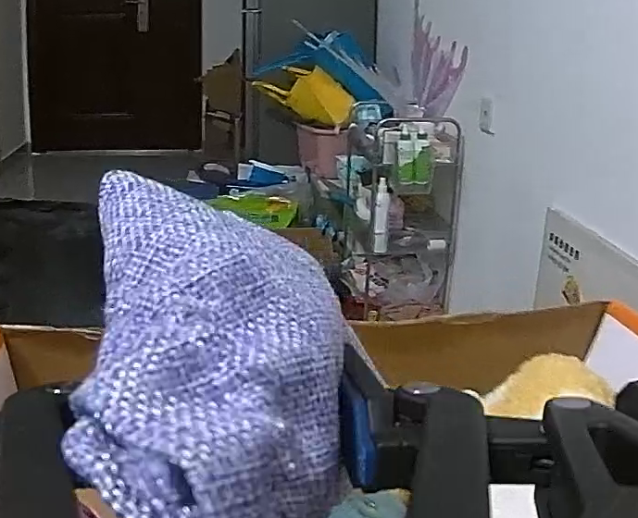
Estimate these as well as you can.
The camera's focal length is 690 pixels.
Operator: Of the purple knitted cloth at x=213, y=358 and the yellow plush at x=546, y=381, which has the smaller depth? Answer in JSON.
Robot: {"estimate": "purple knitted cloth"}
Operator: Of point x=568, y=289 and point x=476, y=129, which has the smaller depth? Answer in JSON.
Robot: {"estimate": "point x=568, y=289"}
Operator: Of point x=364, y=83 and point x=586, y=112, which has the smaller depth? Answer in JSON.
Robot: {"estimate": "point x=586, y=112"}
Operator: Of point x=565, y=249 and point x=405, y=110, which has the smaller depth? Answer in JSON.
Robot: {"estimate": "point x=565, y=249"}
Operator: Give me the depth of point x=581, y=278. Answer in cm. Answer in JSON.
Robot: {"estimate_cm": 127}
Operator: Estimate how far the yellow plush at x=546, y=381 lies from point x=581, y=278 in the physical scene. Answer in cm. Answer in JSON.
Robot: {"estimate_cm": 109}
